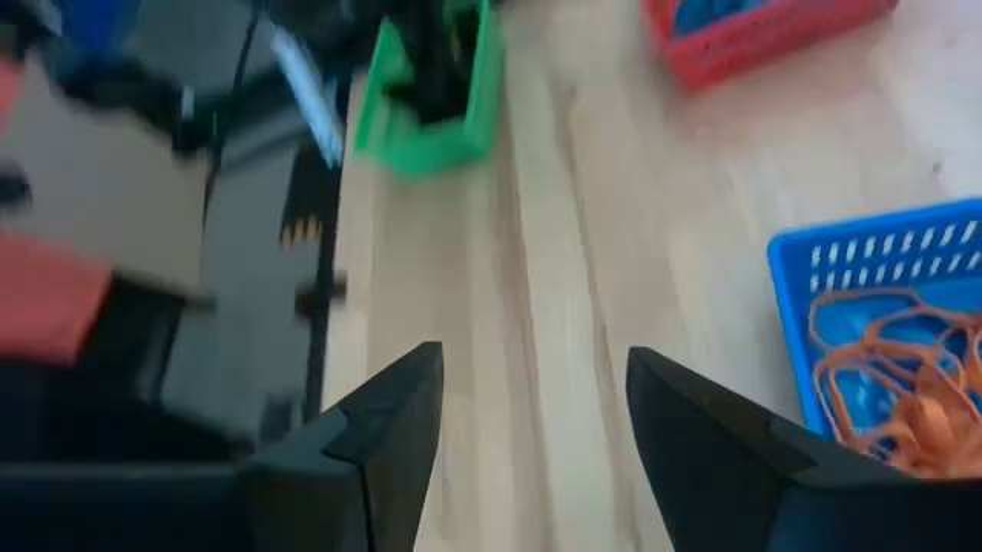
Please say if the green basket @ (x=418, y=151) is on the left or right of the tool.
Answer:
The answer is left.
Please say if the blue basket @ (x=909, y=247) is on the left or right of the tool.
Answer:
The answer is right.
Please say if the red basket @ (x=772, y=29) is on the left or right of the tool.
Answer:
The answer is right.
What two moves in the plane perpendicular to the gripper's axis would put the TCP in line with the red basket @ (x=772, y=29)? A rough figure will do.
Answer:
Move 16 cm right and 9 cm up.
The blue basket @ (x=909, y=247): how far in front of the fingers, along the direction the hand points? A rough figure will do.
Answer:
Approx. 12 cm.
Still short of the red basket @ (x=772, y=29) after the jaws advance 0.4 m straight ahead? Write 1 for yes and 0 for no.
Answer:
0
